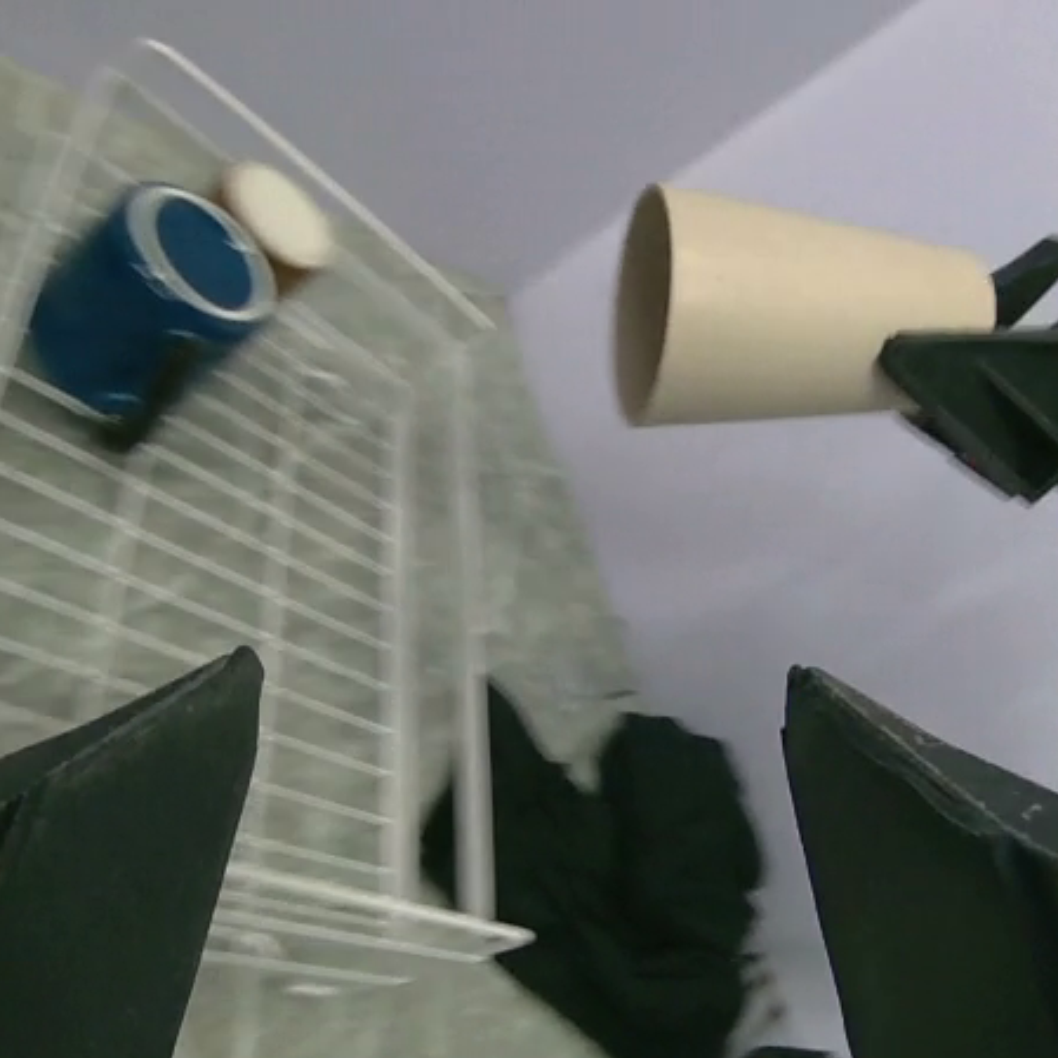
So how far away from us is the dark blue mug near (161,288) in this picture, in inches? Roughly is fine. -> 16
